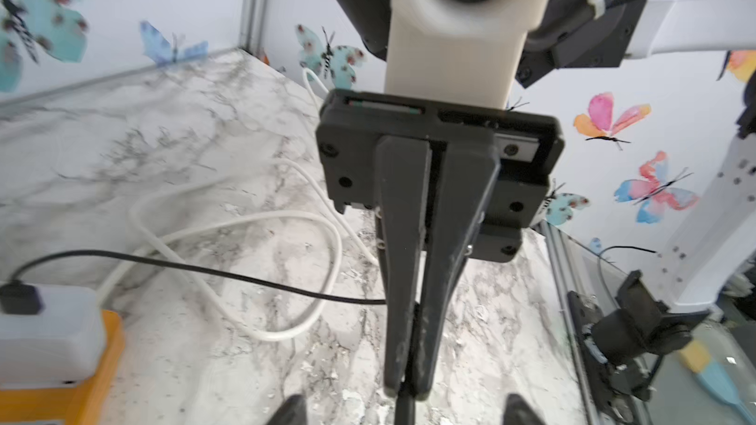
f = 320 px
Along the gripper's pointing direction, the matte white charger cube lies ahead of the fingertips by 5.3 centimeters.
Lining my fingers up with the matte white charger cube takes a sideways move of 18.0 centimeters left.
